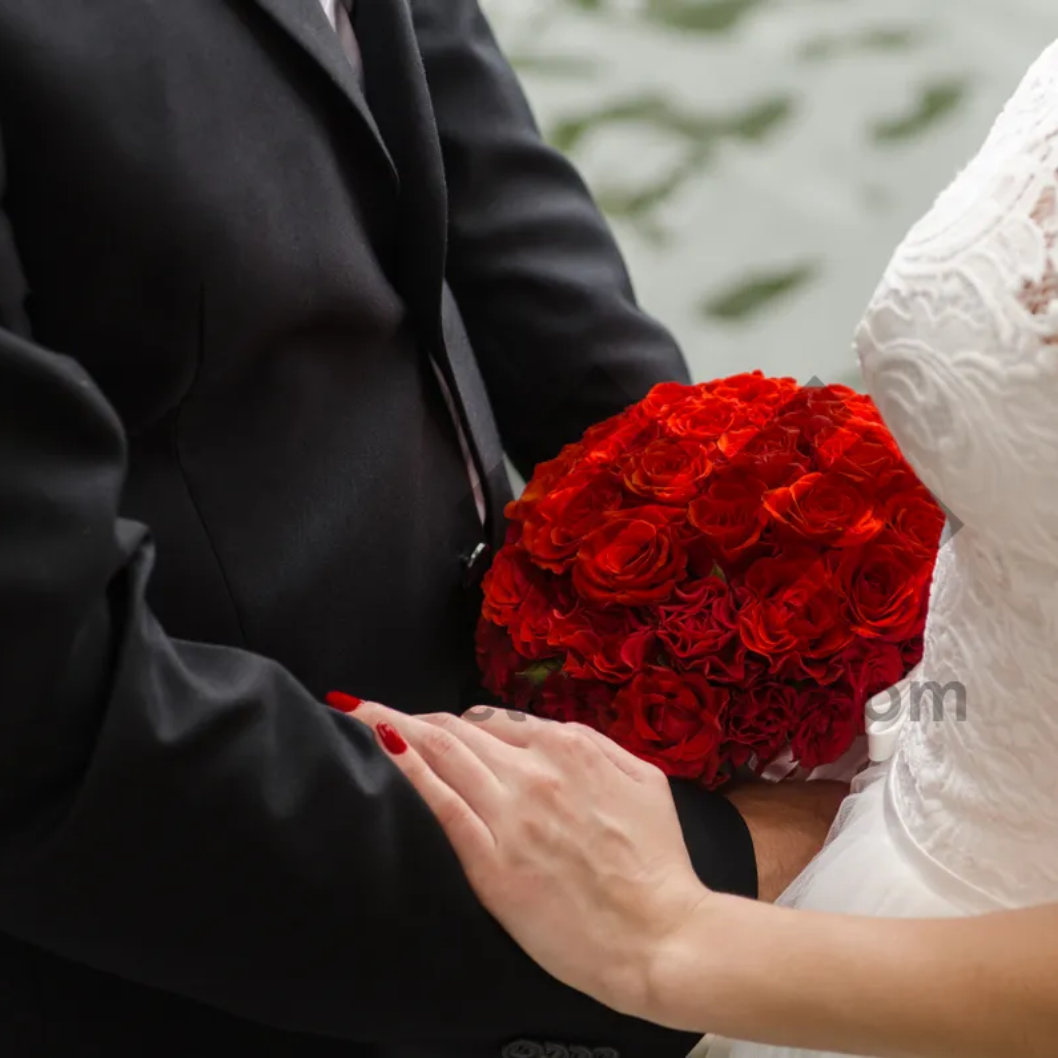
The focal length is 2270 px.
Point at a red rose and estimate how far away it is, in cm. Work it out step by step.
Position in the image: (793, 614)
Edges: (773, 558), (817, 678)
Size in the image = sqrt((817 - 773)^2 + (678 - 558)^2) = 128 px
Actual size: about 5.5 cm
Depth = focal length * actual size / size in the image = 2270 * 5.5 / 128 = 97.5 cm
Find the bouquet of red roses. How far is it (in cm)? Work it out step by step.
Position in the image: (715, 578)
Edges: (478, 658), (936, 503)
Size in the image = sqrt((936 - 478)^2 + (658 - 503)^2) = 484 px
Actual size: about 21.1 cm
Depth = focal length * actual size / size in the image = 2270 * 21.1 / 484 = 99.0 cm
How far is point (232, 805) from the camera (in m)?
0.882
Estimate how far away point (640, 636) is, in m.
0.973
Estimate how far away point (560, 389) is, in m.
1.172
